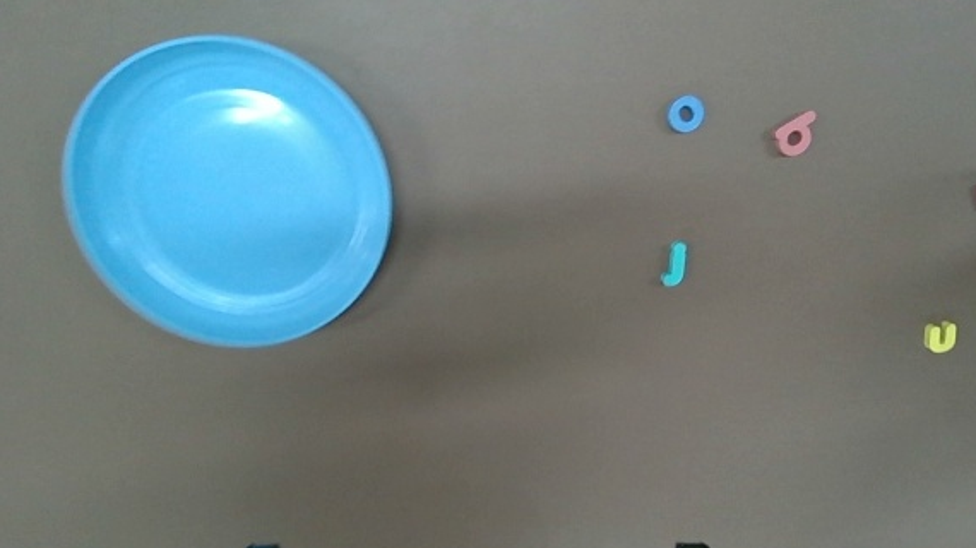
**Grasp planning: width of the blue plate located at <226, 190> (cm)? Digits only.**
19.8

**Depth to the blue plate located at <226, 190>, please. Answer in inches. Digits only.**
17.2

